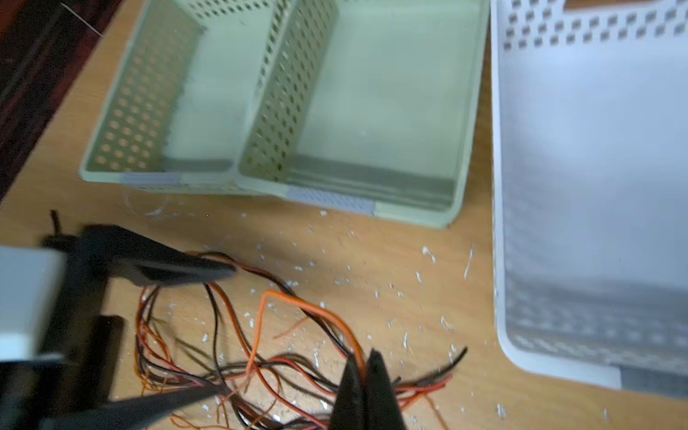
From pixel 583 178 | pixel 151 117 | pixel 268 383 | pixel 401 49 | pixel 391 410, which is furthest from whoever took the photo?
pixel 151 117

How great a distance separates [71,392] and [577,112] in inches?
17.08

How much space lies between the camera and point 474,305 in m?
0.276

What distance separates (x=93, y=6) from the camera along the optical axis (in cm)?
62.2

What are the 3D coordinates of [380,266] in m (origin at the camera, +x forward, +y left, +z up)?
(0.311, -0.038, -0.048)

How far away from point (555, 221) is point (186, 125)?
18.49 inches

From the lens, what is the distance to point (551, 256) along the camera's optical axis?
0.859ft

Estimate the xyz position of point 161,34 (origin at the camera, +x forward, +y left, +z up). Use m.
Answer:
(0.434, 0.257, 0.242)

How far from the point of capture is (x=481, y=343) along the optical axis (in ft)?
0.876

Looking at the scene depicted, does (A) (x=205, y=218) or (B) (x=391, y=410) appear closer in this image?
(B) (x=391, y=410)

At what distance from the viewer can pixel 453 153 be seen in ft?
1.023

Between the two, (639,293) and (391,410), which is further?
(639,293)

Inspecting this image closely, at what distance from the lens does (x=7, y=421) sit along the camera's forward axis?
158 millimetres

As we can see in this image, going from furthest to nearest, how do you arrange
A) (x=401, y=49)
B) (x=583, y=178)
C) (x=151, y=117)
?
(x=151, y=117), (x=401, y=49), (x=583, y=178)

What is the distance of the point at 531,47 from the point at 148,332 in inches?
20.23

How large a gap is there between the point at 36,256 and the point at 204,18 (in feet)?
1.552

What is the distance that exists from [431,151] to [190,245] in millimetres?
306

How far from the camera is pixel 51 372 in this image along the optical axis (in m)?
0.173

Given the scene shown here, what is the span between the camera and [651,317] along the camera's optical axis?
23.2 cm

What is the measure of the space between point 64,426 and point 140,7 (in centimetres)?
66.6

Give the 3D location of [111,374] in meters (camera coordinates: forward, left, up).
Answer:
(0.209, 0.145, -0.093)

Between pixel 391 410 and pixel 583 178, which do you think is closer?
pixel 391 410

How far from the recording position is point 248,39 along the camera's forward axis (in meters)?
0.456
